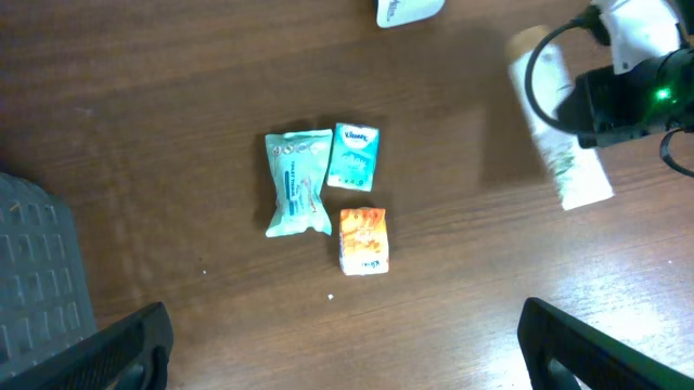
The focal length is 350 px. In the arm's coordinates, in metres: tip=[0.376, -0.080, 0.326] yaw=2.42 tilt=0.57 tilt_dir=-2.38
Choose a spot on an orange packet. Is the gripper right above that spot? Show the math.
Orange packet: at (362, 221)
Going straight down, the gripper lands at: (332, 254)
Offset right in the image: about 0.034 m
Offset up in the image: about 0.038 m
Image right, in the arm's axes = (cos(yaw), sin(yaw)) = (cos(2.42), sin(2.42)) = (-0.751, 0.661)
Image up, in the arm's axes = (-sin(yaw), cos(yaw)) = (-0.661, -0.751)
Move = offset right * image right + offset up * image up = 0.034 * (-0.751, 0.661) + 0.038 * (-0.661, -0.751) = (-0.051, -0.006) m
New position = tip + move = (0.376, -0.080) + (-0.051, -0.006) = (0.325, -0.086) m
Distance to move = sqrt((-0.051)^2 + (-0.006)^2) = 0.051 m
Lined up (within 0.02 m)? 0.051 >= 0.02, so no
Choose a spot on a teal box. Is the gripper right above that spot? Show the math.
Teal box: at (355, 145)
Going straight down, the gripper lands at: (332, 254)
Offset right in the image: about 0.024 m
Offset up in the image: about 0.127 m
Image right, in the arm's axes = (cos(yaw), sin(yaw)) = (cos(2.42), sin(2.42)) = (-0.751, 0.661)
Image up, in the arm's axes = (-sin(yaw), cos(yaw)) = (-0.661, -0.751)
Move = offset right * image right + offset up * image up = 0.024 * (-0.751, 0.661) + 0.127 * (-0.661, -0.751) = (-0.102, -0.080) m
New position = tip + move = (0.376, -0.080) + (-0.102, -0.080) = (0.274, -0.160) m
Distance to move = sqrt((-0.102)^2 + (-0.080)^2) = 0.130 m
Lined up (within 0.02 m)? 0.130 >= 0.02, so no
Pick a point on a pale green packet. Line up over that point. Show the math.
Pale green packet: at (297, 150)
Going straight down, the gripper lands at: (332, 254)
Offset right in the image: about -0.041 m
Offset up in the image: about 0.117 m
Image right, in the arm's axes = (cos(yaw), sin(yaw)) = (cos(2.42), sin(2.42)) = (-0.751, 0.661)
Image up, in the arm's axes = (-sin(yaw), cos(yaw)) = (-0.661, -0.751)
Move = offset right * image right + offset up * image up = -0.041 * (-0.751, 0.661) + 0.117 * (-0.661, -0.751) = (-0.047, -0.115) m
New position = tip + move = (0.376, -0.080) + (-0.047, -0.115) = (0.329, -0.195) m
Distance to move = sqrt((-0.047)^2 + (-0.115)^2) = 0.124 m
Lined up before moving (within 0.02 m)? 0.124 >= 0.02, so no
